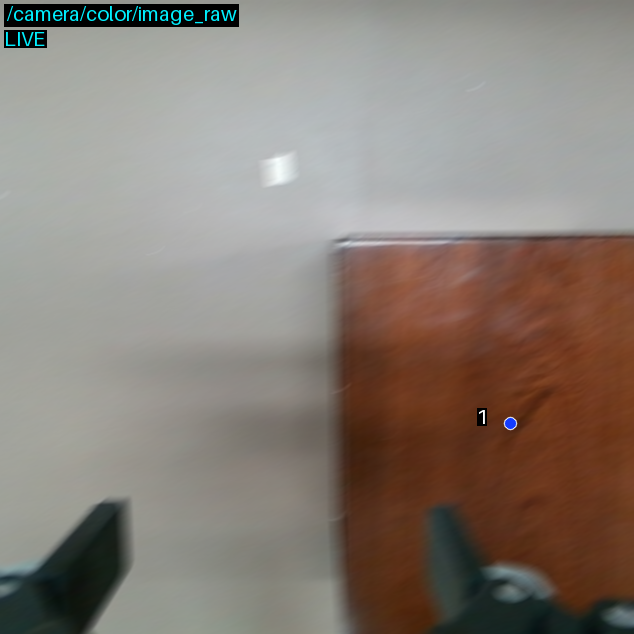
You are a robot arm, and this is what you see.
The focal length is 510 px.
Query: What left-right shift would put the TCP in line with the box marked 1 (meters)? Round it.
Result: In the left-right direction, the box marked 1 is displaced from the claw by 0.16 m to the right.
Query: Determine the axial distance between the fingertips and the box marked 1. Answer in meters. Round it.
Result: The forward offset of the box marked 1 from the gripper's fingertips along the approach axis is 0.22 m.
